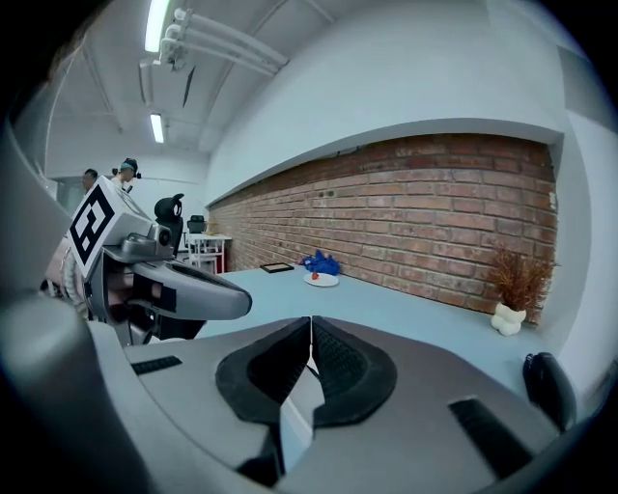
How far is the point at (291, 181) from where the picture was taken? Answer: 41.4 in
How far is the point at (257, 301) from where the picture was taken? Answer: 16.8 in
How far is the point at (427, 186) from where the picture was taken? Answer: 18.6 in
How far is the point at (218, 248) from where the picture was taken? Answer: 81.6 in
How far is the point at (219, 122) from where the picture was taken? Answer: 89.4 in
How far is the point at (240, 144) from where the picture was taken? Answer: 61.5 in
